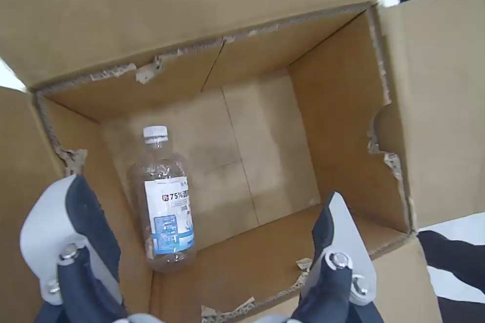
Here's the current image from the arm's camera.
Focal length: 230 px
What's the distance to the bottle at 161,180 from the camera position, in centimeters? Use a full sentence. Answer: Relative to the camera, the bottle at 161,180 sits at a depth of 28.1 centimeters.
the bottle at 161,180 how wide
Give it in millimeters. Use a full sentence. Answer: The bottle at 161,180 measures 64 millimeters across.
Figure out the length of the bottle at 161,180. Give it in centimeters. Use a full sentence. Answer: The span of the bottle at 161,180 along its longest direction is 18.4 centimeters.
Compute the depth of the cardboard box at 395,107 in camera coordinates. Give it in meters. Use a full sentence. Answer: The cardboard box at 395,107 has a depth from the camera of 0.221 meters.
